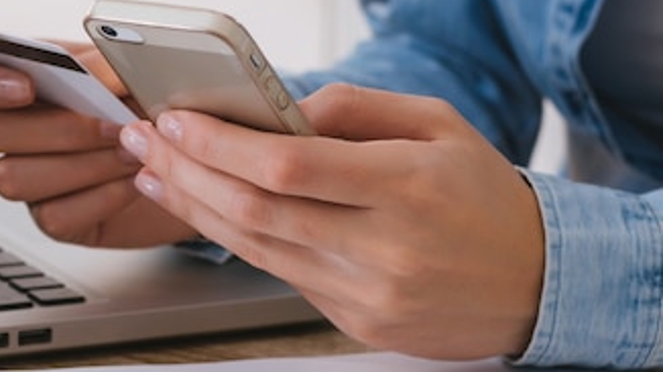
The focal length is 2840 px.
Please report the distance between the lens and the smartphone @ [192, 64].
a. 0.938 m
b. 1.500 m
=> a
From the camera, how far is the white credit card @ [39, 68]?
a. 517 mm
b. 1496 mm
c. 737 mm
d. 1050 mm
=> d
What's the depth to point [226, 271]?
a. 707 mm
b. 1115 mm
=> b
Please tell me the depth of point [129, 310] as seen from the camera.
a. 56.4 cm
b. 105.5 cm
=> b
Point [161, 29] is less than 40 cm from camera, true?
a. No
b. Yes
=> a
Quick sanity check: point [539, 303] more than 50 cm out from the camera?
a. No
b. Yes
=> b
